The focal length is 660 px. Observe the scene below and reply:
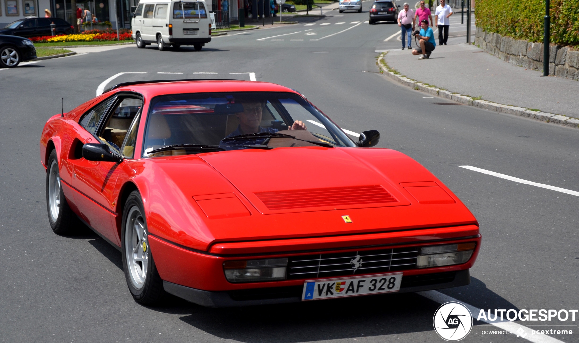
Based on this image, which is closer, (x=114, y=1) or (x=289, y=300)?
(x=289, y=300)

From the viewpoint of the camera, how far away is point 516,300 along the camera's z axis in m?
4.03

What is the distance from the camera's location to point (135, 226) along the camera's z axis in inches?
159

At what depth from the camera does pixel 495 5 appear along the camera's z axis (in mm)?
21656

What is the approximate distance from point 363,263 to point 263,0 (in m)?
63.2

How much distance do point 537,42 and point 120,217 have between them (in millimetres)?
15333

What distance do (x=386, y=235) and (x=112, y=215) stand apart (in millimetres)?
1861

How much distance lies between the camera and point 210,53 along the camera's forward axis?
28031mm

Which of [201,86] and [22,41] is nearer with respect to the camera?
[201,86]

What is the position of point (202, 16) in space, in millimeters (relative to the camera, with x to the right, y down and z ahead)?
(-3945, -6987, 29969)

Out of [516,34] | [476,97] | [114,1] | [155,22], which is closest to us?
[476,97]

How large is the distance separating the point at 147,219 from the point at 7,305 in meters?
1.11

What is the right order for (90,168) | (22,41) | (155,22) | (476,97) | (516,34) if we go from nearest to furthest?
1. (90,168)
2. (476,97)
3. (516,34)
4. (22,41)
5. (155,22)

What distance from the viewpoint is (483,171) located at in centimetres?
785

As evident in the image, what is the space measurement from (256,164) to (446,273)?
1.28 m

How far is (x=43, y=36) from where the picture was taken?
120 feet

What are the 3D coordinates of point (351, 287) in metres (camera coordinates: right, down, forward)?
(0.32, 0.59, 3.41)

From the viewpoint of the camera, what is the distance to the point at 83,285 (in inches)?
171

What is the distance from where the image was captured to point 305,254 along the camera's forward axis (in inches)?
130

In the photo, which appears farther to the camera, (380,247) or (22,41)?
(22,41)

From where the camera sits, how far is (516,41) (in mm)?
18625

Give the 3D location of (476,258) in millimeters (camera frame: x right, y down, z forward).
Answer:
(1079, 501, 3824)

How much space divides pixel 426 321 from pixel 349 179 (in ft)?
3.02
